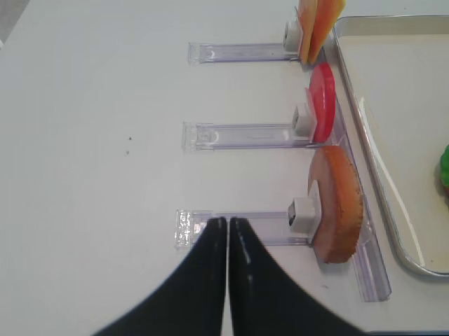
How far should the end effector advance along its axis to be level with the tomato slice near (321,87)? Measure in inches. That'd be 8.9 inches.
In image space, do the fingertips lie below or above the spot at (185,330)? The fingertips appear above the spot at (185,330) in the picture.
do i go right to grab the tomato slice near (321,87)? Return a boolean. True
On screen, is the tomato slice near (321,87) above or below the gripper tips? In the image, the tomato slice near (321,87) is above the gripper tips.
